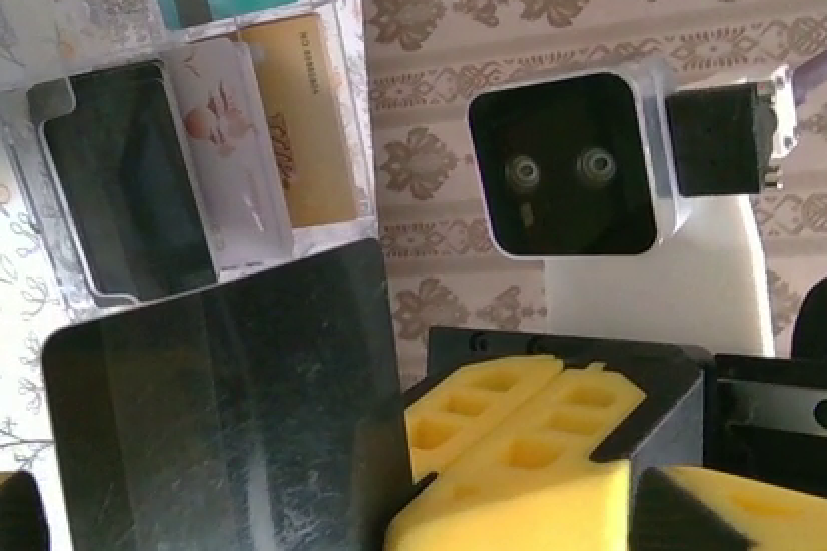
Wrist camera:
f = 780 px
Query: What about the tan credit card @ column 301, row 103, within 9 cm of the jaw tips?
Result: no
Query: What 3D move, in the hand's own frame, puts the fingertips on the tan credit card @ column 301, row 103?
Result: 1.1 cm to the left / 2.3 cm down / 23.2 cm forward
